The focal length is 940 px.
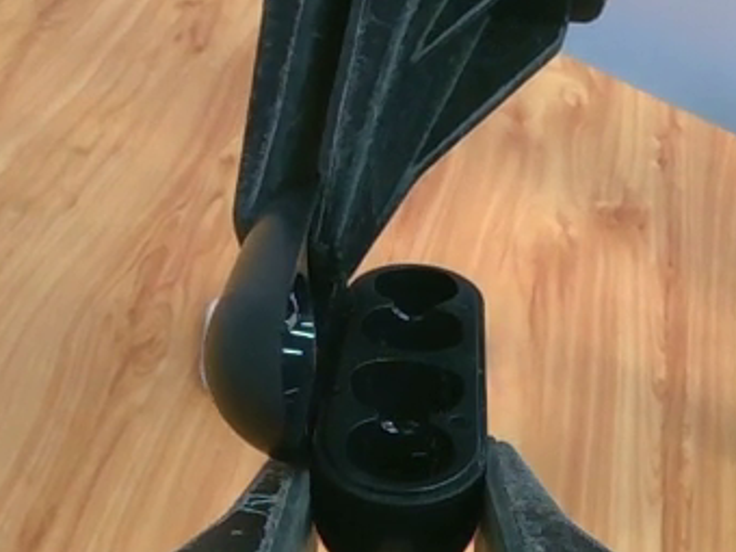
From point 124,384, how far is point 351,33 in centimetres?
33.7

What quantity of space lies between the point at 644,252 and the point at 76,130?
37.3cm

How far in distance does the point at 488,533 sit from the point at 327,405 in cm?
2.9

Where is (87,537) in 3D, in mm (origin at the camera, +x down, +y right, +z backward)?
(113, -121, -401)

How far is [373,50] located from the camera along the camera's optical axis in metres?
0.149

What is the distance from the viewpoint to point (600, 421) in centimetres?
53.5

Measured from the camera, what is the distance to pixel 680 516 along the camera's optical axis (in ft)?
1.675

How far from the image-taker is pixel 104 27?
0.604 m

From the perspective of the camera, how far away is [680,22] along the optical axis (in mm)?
769

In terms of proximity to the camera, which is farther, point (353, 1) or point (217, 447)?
point (217, 447)

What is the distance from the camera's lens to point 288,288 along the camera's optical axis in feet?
0.464

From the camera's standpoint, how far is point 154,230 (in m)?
0.518

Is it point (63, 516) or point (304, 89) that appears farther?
point (63, 516)

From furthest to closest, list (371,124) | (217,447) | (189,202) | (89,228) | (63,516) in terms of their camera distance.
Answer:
(189,202) → (89,228) → (217,447) → (63,516) → (371,124)

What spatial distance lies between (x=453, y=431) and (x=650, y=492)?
1.399 ft

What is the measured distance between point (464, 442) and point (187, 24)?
1.821 feet

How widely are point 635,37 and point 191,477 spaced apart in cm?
55.1

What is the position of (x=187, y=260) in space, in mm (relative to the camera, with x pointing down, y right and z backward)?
(-7, -97, -512)

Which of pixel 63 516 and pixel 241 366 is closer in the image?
pixel 241 366

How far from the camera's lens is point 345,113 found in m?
0.151

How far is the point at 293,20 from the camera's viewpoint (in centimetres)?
15.4

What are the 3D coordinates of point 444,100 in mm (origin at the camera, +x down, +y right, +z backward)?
(-32, 14, -173)

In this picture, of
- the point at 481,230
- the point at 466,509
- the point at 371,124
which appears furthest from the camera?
the point at 481,230
